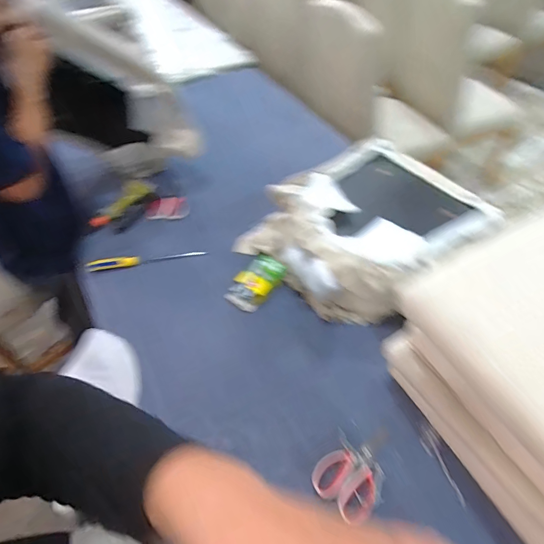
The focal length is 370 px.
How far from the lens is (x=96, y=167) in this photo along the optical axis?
128.4 centimetres

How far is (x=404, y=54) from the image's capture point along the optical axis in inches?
63.19

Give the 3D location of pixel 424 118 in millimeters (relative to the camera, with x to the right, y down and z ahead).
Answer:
(734, -739, 1790)

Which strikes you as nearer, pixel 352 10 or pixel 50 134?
pixel 50 134

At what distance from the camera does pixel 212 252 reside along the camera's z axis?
103.6 cm

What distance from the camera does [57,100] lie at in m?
1.02

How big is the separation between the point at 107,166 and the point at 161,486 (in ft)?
4.14

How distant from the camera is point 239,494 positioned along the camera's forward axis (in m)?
0.23

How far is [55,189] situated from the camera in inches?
43.40

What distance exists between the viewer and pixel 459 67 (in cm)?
166.2

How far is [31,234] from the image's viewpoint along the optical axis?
119.4 centimetres

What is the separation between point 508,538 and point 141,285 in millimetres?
927

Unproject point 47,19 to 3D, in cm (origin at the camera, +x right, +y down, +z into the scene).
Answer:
(-50.6, -56.8, 83.6)

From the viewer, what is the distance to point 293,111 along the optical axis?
1475 millimetres

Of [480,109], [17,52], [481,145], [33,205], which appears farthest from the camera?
[481,145]

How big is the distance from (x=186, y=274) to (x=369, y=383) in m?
0.54

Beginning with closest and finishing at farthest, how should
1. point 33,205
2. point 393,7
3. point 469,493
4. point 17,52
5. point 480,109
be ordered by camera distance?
point 469,493 → point 17,52 → point 33,205 → point 393,7 → point 480,109

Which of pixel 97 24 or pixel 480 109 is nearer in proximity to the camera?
pixel 97 24

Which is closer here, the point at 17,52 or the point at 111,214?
the point at 17,52

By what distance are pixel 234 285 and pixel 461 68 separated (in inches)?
60.21

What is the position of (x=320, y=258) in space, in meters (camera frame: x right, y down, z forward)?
(0.109, -0.031, 0.832)

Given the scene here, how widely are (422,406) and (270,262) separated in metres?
0.49

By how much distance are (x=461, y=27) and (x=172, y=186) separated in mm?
1329
